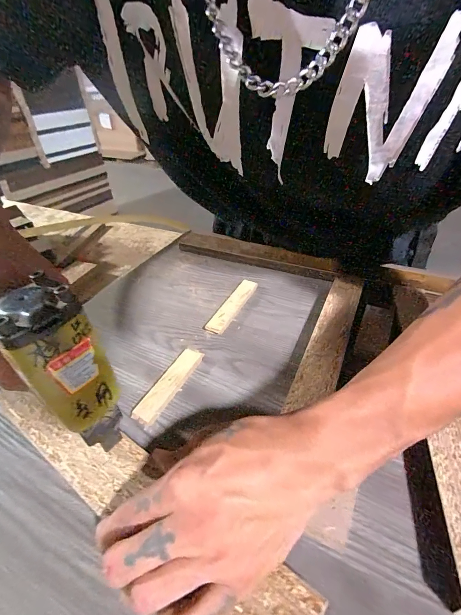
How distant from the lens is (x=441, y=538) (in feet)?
0.642

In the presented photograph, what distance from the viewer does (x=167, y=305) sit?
436 millimetres

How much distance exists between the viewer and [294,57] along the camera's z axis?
178 mm

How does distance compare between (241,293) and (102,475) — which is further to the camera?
(241,293)

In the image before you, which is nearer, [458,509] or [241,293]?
[458,509]

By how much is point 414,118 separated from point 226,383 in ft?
0.863

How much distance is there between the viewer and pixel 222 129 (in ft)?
0.781

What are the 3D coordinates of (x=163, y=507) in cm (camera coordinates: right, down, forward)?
(-3.8, 11.3, 17.7)

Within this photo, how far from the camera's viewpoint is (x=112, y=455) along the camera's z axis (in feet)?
0.803

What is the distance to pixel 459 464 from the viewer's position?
0.736 feet

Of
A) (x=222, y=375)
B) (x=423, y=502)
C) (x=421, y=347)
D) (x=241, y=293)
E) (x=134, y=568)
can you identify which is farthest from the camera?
(x=241, y=293)

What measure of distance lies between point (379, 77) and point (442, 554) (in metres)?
0.276

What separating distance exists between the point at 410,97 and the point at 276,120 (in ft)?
0.263

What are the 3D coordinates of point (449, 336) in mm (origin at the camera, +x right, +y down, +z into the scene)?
(134, 18, 193)

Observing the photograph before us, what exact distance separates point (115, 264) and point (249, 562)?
499 millimetres

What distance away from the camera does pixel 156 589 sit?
15.9 cm

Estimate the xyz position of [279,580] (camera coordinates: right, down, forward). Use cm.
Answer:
(2.8, 15.7, 18.0)

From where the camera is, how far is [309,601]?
0.567 feet

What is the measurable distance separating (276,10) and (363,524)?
320 millimetres

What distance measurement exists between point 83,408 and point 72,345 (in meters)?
0.046

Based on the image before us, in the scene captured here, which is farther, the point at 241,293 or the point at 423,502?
the point at 241,293

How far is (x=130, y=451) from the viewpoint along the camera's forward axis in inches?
9.74

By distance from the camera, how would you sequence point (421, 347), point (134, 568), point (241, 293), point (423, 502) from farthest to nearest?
point (241, 293)
point (423, 502)
point (421, 347)
point (134, 568)
